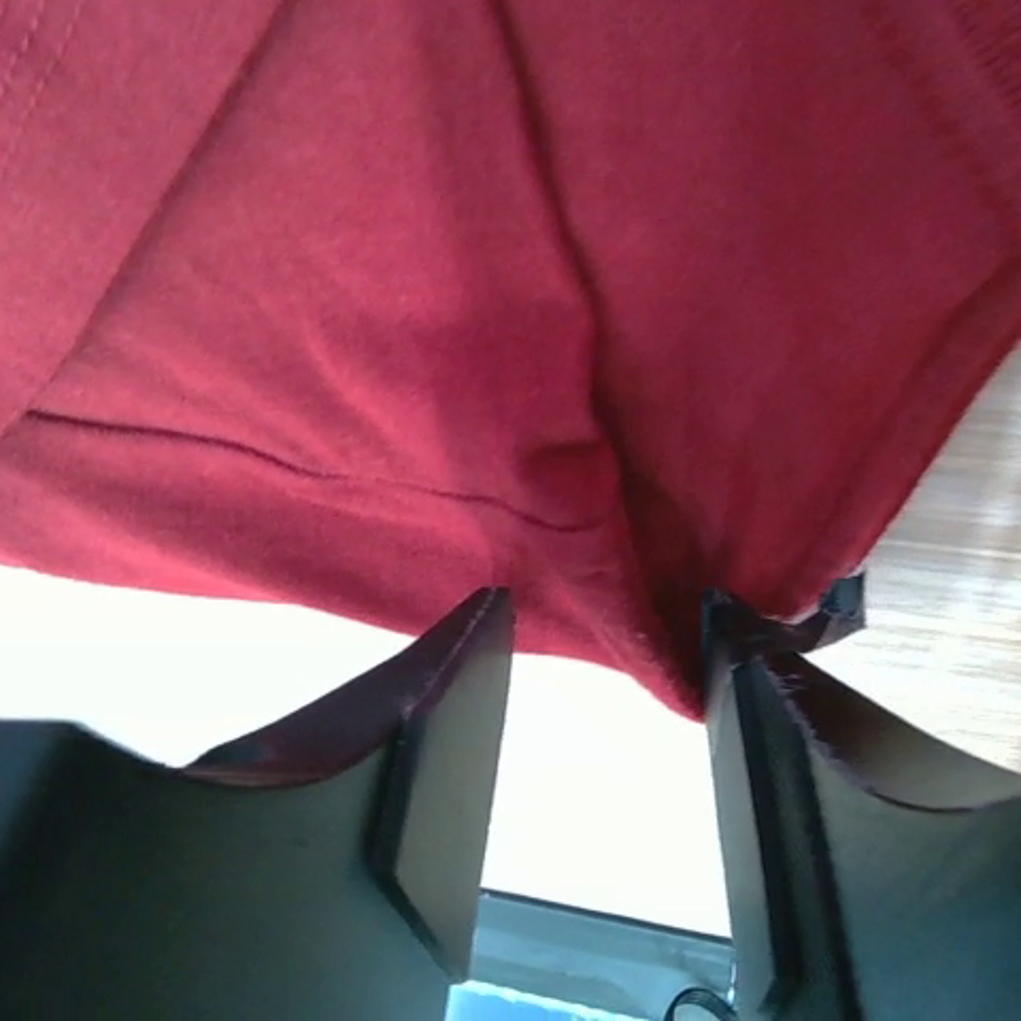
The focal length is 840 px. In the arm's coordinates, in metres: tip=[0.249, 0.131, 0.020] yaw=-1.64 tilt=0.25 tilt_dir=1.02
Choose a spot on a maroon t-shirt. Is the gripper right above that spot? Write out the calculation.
Maroon t-shirt: at (371, 309)
Where the gripper would land: (602, 610)
Error right in the picture ≈ -0.036 m
Error up in the picture ≈ 0.054 m
Picture right, in the arm's axes = (cos(yaw), sin(yaw)) = (cos(-1.64), sin(-1.64)) = (-0.069, -0.998)
Picture up, in the arm's axes = (-sin(yaw), cos(yaw)) = (0.998, -0.069)
Move = error right × picture right + error up × picture up = -0.036 × (-0.069, -0.998) + 0.054 × (0.998, -0.069) = (0.056, 0.032) m
Goal = tip + move = (0.249, 0.131) + (0.056, 0.032) = (0.305, 0.163) m
Length of the move = √(0.056² + 0.032²) = 0.064 m
Lined up (within 0.02 m)? 0.064 ≥ 0.02, so no
